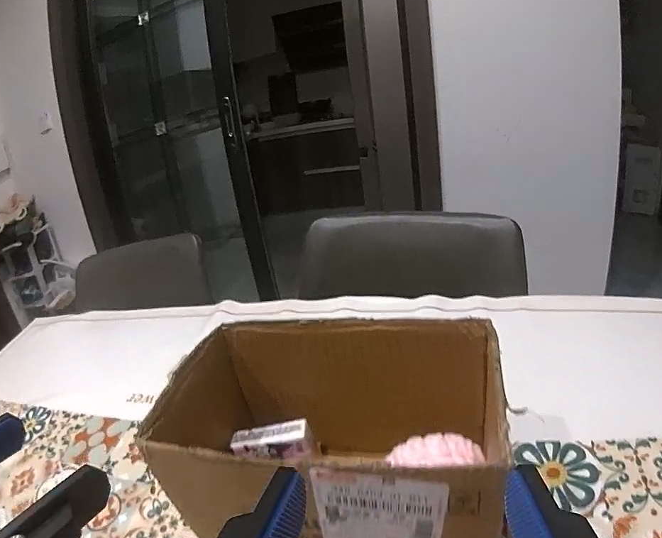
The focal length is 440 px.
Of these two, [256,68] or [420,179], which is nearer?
[420,179]

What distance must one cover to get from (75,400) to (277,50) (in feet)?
11.13

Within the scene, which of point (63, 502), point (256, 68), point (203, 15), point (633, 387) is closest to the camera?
point (63, 502)

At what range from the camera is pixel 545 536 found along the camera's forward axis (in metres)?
0.07

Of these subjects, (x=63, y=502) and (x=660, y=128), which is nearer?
(x=63, y=502)

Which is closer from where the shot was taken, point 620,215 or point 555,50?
point 555,50

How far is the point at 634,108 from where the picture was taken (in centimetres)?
275.3

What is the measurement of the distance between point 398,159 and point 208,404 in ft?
4.35

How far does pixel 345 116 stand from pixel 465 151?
226.8 centimetres

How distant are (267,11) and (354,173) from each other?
1.61 meters

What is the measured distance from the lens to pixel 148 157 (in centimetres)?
173.0

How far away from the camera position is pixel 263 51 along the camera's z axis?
3314 millimetres

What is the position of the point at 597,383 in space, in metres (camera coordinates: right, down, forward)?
(0.293, 0.118, 0.407)

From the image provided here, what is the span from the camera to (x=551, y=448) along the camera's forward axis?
1.128 feet

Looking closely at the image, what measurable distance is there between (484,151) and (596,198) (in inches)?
15.51

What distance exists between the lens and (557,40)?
105.6 centimetres

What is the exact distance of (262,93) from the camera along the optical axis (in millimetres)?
3594

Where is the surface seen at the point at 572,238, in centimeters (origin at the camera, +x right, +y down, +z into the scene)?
(78.9, -13.2, 129.5)

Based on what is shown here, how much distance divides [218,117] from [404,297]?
1207 millimetres

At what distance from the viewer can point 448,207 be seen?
138.9 centimetres

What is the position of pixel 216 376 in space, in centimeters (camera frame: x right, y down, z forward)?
(-9.8, 8.6, 35.2)

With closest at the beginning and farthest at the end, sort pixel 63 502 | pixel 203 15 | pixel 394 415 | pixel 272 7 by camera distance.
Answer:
1. pixel 63 502
2. pixel 394 415
3. pixel 203 15
4. pixel 272 7

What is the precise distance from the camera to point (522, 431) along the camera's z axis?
372 mm
